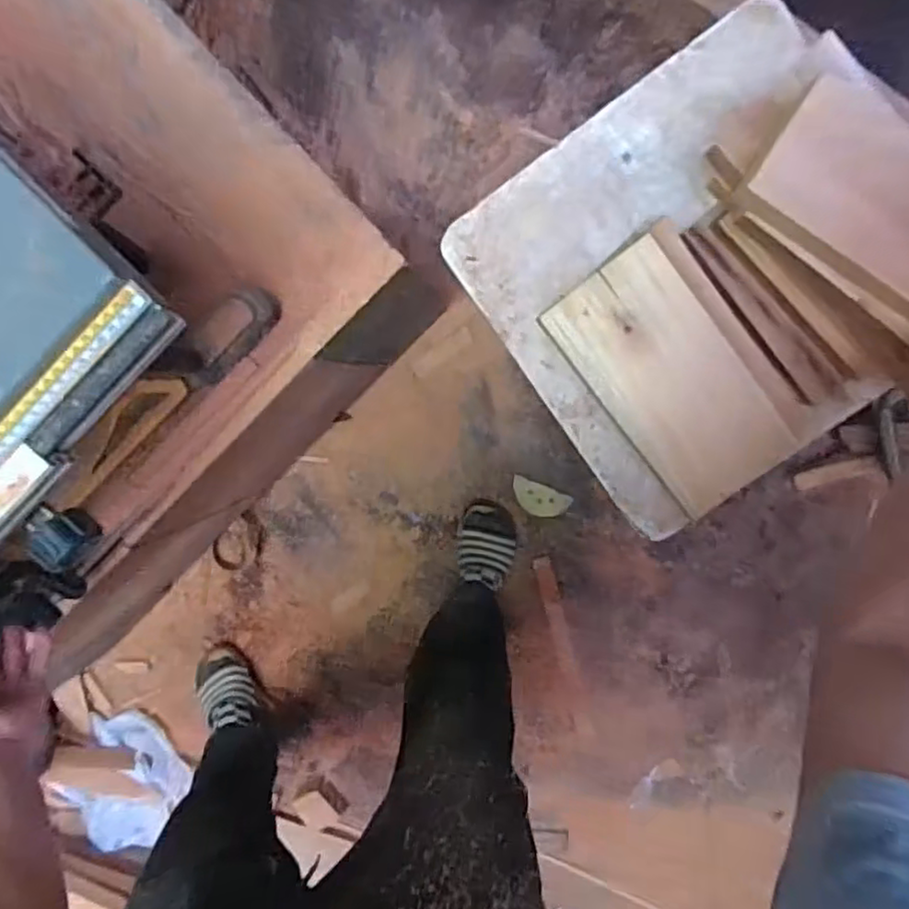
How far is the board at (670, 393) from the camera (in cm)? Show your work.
Endpoints: (593, 273), (746, 486)
Physical size ≈ 29.6 cm
Size in pixels = √((746 − 593)² + (486 − 273)²) = 262 px
Focal length ≈ 660 px
Depth = focal length × physical size ÷ size in pixels = 660 × 29.6 ÷ 262 = 74.6 cm
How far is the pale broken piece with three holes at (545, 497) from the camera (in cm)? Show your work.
Endpoints: (511, 482), (572, 504)
Physical size ≈ 12.8 cm
Size in pixels = √((572 − 511)² + (504 − 482)²) = 65 px
Depth = focal length × physical size ÷ size in pixels = 660 × 12.8 ÷ 65 = 130.0 cm
